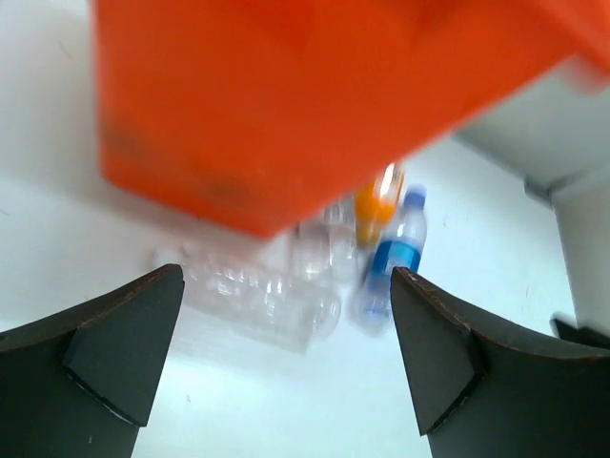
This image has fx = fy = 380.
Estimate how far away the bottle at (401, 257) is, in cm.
52.4
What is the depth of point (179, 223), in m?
0.434
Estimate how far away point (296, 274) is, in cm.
48.9
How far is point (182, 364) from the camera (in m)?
0.387
